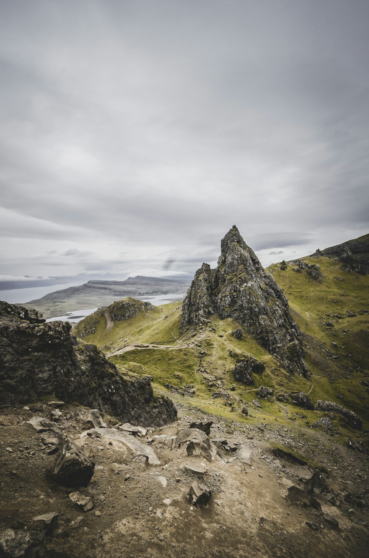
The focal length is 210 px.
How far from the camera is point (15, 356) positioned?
71.3ft

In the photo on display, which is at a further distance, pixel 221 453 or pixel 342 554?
pixel 221 453

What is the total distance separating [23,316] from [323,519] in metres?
39.4

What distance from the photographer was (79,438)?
1986 centimetres

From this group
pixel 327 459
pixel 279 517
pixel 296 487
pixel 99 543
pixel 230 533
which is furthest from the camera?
pixel 327 459

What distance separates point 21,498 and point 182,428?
28690 millimetres

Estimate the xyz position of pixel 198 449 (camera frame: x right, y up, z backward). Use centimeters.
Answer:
(171, -2040, -2470)

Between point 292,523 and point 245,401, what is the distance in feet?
160

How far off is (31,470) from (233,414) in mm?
50272

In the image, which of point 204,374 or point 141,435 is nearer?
point 141,435

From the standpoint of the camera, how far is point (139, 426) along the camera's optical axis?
29.8 meters

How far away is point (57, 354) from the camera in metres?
25.5

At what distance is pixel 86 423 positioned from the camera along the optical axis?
75.0 feet

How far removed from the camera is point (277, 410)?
6062 centimetres

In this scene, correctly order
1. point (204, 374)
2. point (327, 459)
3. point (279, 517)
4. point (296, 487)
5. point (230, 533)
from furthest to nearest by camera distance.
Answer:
point (204, 374) > point (327, 459) > point (296, 487) > point (279, 517) > point (230, 533)

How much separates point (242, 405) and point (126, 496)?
55.5 meters

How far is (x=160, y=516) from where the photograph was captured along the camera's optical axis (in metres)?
14.4

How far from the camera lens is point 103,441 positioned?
20.6m

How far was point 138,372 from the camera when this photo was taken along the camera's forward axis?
70.0 metres

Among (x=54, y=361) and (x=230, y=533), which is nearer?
(x=230, y=533)

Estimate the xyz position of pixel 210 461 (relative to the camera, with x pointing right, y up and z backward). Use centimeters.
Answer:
(312, -2153, -2433)

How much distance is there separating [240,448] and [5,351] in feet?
112

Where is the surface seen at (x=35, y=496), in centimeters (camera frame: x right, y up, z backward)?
(-840, -1225, -1161)
